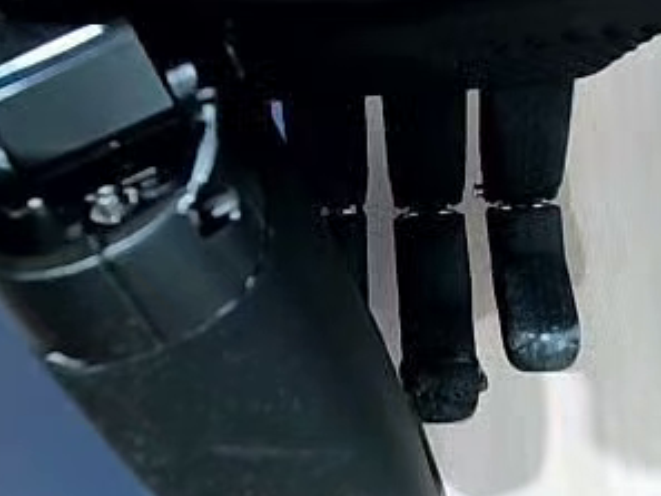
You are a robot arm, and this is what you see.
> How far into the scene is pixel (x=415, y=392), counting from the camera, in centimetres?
12.8 cm
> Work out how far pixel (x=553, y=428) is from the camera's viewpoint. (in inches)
6.4 in
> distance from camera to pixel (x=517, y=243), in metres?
0.131 m
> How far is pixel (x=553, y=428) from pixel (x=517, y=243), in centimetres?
5.7 cm
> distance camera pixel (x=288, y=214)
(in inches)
2.5 in
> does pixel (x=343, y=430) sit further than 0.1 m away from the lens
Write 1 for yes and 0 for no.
0
